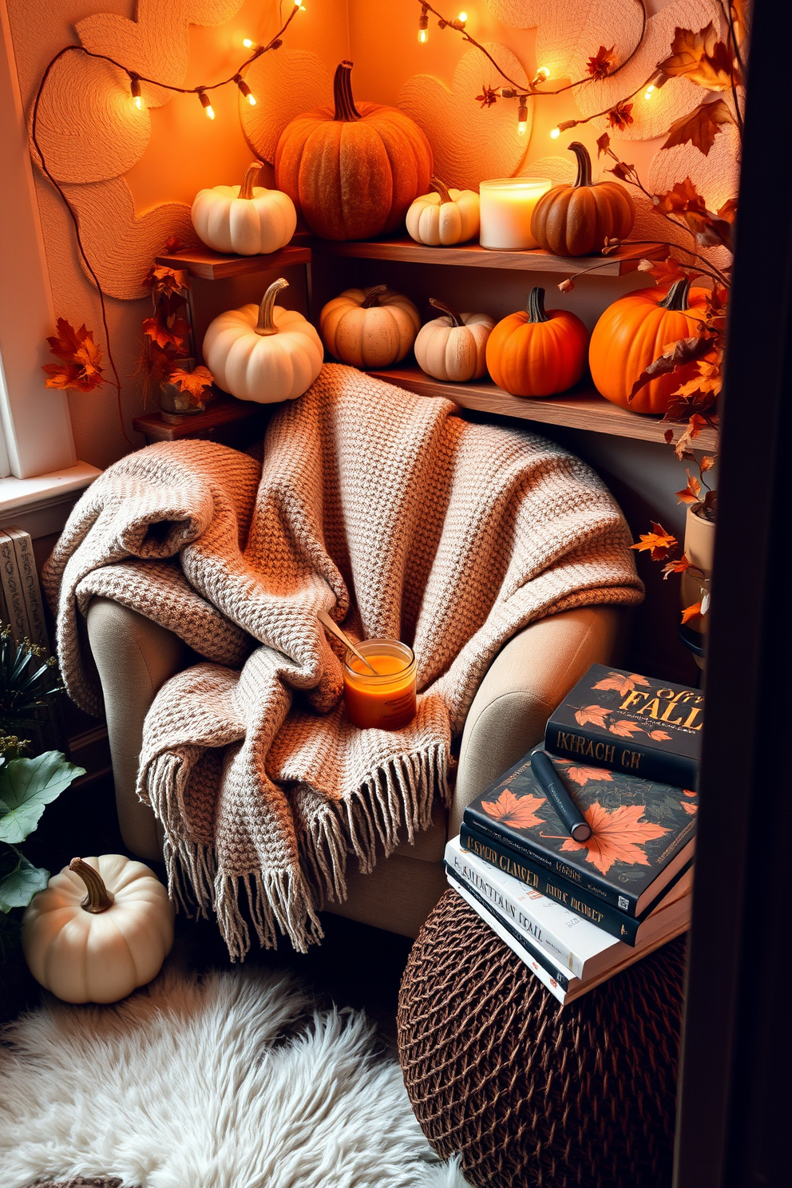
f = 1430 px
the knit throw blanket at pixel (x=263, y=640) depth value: 6.2 ft.
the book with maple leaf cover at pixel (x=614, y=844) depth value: 4.9 ft.
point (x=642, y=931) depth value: 4.9 ft.
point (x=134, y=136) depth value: 6.8 ft.
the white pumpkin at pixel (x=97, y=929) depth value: 5.9 ft.
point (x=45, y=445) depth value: 6.9 ft.
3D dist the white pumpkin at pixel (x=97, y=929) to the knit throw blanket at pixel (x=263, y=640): 1.4 ft.
